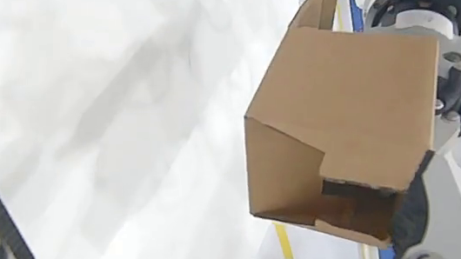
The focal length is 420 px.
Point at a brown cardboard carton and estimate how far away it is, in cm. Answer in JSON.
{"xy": [340, 118], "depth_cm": 18.2}
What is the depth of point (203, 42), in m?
0.395
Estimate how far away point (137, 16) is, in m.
0.307
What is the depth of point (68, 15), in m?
0.248
